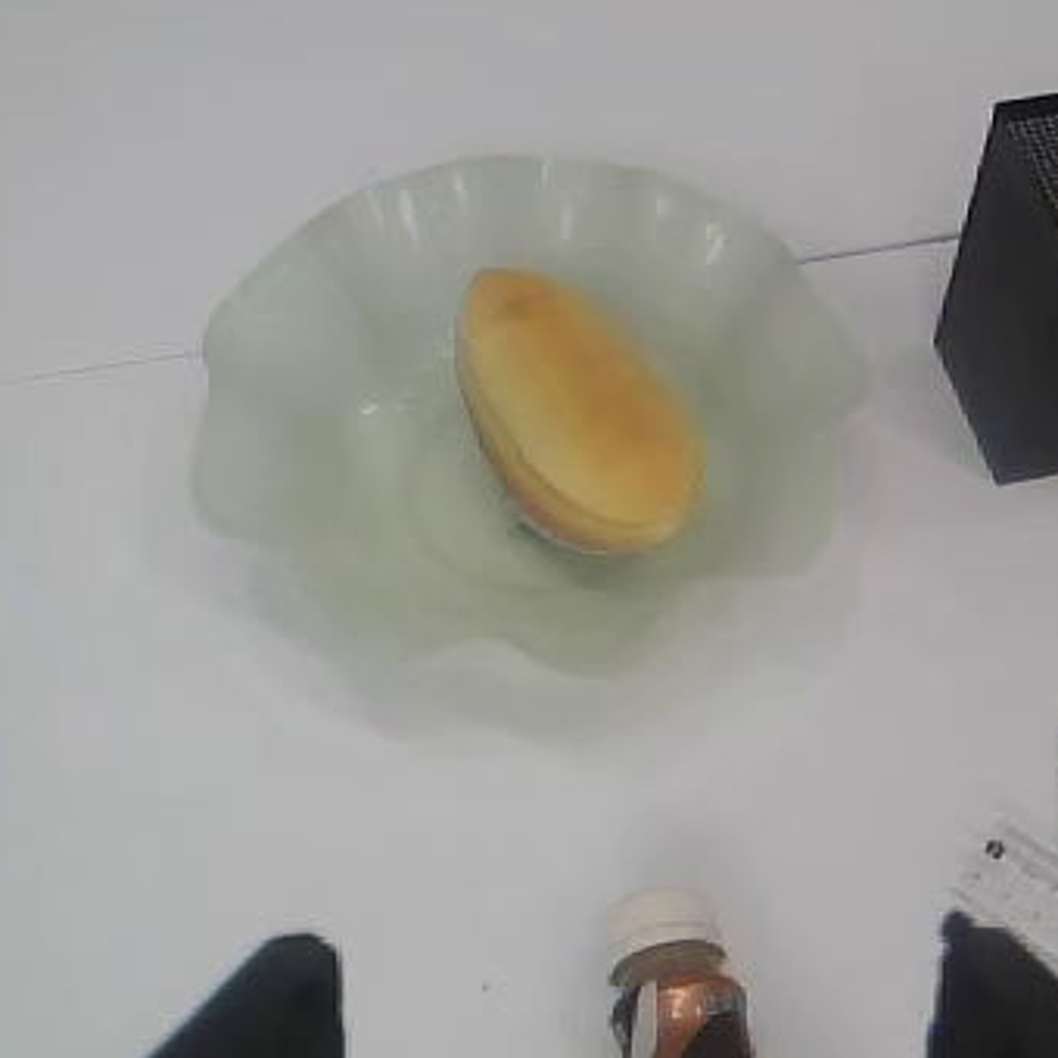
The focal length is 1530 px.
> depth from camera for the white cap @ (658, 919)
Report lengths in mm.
419 millimetres
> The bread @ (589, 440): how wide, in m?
0.060 metres
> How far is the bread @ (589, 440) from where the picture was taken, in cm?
47.7 centimetres
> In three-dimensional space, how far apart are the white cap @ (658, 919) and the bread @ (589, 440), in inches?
6.0 inches
